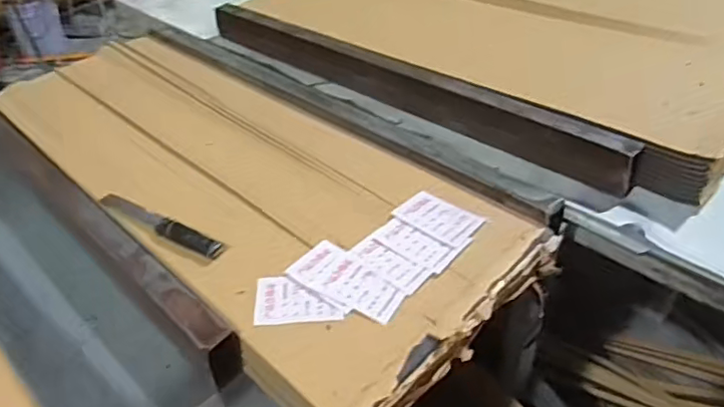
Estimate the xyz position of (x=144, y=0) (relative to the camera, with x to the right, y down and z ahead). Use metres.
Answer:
(-0.666, -0.623, 1.716)

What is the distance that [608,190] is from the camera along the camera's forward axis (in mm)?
912

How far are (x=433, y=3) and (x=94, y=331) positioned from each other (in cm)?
99.8

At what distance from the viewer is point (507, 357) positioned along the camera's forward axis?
104.1 centimetres

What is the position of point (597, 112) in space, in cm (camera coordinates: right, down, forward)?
(41.3, -16.1, 106.2)

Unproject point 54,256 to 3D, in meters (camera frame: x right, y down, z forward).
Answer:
(-0.464, 0.080, 0.837)

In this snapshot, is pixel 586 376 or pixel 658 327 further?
pixel 658 327

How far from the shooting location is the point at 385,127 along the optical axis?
3.166 feet

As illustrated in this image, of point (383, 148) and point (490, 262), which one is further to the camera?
point (383, 148)

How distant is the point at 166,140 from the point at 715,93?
881 mm

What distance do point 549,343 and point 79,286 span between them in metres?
1.161

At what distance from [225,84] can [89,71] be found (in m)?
0.330

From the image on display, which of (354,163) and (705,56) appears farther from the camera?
(705,56)

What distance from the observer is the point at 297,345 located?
0.635 metres

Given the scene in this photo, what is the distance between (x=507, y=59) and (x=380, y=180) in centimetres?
50.3

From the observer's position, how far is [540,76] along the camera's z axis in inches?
45.37

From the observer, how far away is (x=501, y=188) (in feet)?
2.652

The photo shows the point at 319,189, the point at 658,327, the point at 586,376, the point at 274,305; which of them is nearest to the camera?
the point at 274,305

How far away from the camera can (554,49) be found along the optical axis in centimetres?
113.6

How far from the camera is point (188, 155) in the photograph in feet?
3.056

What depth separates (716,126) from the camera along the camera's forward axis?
89.3 cm

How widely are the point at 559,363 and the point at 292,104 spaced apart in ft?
3.257

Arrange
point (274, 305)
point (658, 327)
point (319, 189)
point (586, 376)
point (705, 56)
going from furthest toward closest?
point (658, 327)
point (586, 376)
point (705, 56)
point (319, 189)
point (274, 305)
